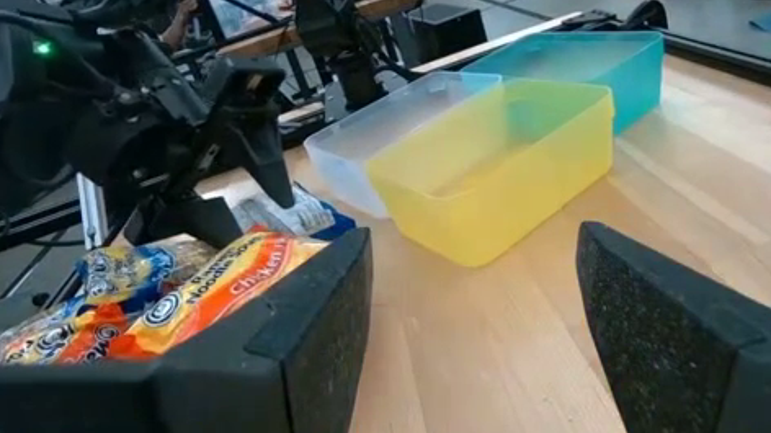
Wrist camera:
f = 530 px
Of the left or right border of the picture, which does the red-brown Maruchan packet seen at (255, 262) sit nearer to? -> left
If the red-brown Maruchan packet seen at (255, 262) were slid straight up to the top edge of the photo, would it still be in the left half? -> yes
